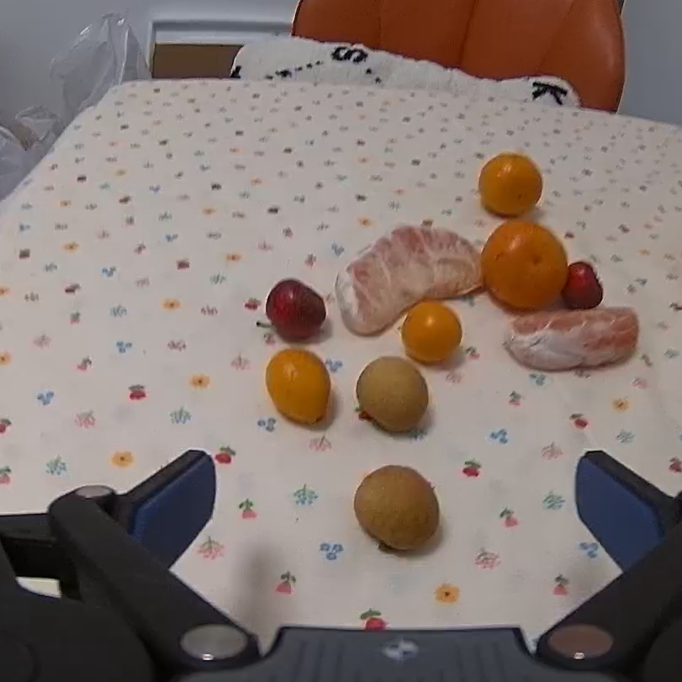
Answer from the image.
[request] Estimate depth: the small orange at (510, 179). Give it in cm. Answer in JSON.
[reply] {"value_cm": 36.6}
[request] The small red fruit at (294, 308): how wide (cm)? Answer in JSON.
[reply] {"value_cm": 2.6}
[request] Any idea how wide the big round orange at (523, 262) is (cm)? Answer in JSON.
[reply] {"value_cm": 4.2}
